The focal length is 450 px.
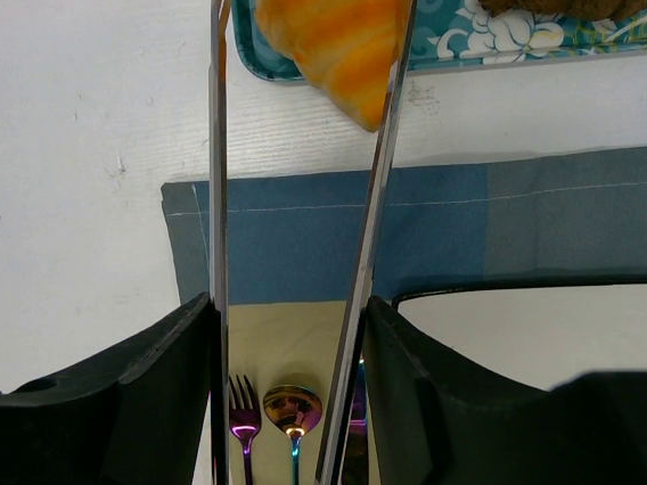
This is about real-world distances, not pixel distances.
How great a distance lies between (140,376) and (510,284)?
24.3cm

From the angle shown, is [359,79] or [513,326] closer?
[359,79]

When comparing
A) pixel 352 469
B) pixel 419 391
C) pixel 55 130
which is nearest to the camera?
pixel 419 391

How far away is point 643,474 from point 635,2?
261 millimetres

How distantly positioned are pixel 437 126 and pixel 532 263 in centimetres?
10.2

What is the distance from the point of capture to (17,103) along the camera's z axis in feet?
0.912

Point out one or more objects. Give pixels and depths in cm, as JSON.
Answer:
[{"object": "bread", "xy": [335, 22], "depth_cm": 21.1}, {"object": "table", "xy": [63, 118], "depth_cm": 27.8}]

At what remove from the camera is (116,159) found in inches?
11.08

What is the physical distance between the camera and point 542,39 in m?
0.256

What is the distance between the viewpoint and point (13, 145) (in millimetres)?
283

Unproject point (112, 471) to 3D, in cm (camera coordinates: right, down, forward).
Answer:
(-3.4, 3.7, 6.8)

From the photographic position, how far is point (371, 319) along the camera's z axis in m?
0.126

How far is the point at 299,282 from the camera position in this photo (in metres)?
0.287

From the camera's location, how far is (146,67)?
0.887 feet

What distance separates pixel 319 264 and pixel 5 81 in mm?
232

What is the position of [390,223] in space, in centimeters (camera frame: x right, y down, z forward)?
(4.1, -1.1, 27.6)

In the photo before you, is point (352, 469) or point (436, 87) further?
point (352, 469)

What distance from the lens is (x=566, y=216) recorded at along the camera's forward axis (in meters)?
0.272
